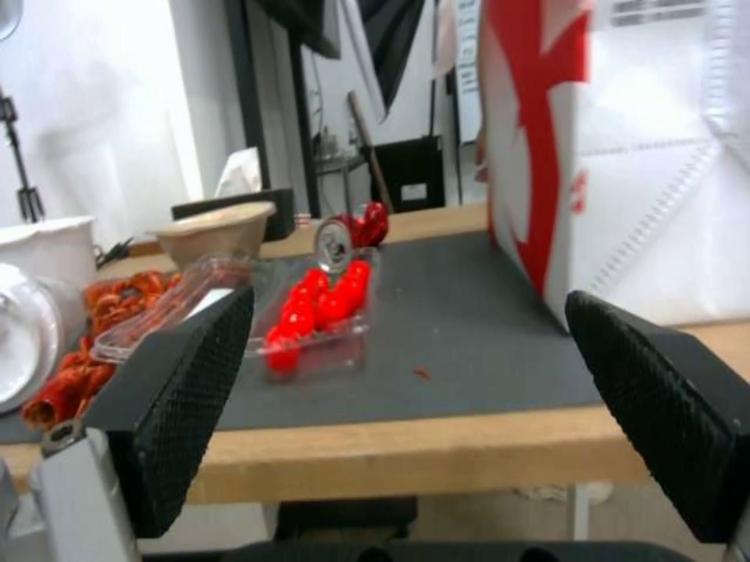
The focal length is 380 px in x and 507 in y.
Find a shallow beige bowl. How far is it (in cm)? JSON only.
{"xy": [233, 229], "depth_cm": 52.3}
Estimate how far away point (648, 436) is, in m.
0.086
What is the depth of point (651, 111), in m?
0.237
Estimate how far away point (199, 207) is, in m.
0.759
